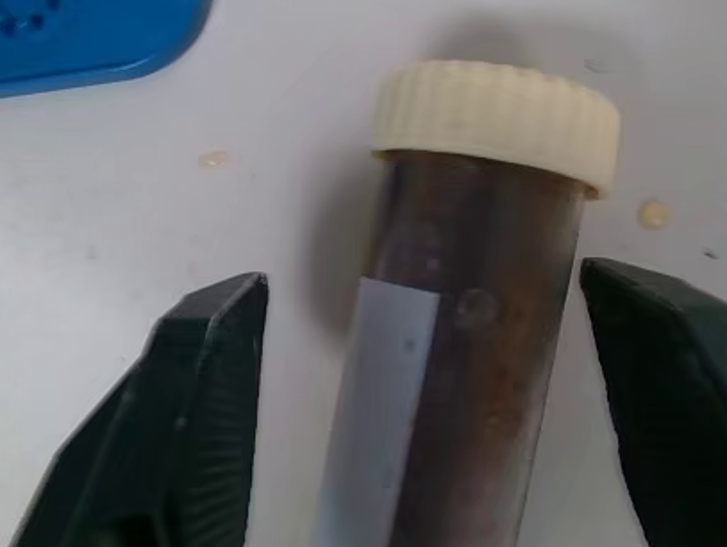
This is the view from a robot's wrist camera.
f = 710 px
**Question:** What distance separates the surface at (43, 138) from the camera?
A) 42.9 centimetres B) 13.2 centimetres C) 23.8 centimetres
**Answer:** B)

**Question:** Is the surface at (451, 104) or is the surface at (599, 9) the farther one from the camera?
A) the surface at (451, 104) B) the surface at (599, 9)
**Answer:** B)

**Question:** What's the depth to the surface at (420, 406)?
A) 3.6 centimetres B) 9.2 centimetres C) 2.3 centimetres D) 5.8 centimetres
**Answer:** B)

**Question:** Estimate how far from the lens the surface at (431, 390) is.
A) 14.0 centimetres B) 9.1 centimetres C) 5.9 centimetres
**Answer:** B)

